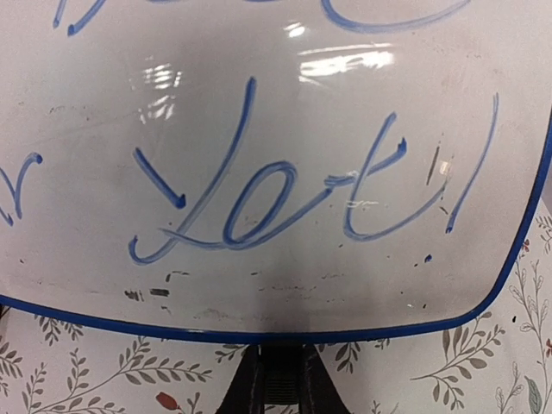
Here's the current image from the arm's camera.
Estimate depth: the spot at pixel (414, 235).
86 millimetres.
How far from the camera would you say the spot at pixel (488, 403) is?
106 millimetres.
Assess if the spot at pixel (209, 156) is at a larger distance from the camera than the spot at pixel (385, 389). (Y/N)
N.
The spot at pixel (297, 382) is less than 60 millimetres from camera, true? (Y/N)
N.
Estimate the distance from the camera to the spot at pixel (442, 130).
74 millimetres.
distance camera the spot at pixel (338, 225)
81 millimetres.
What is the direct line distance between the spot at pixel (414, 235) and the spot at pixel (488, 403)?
124 millimetres.
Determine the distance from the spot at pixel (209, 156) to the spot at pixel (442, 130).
66 millimetres.
